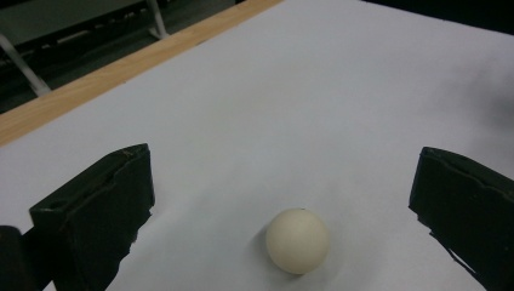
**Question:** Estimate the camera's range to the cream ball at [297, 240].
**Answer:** 15 cm.

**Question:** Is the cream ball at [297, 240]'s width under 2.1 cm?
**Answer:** No.

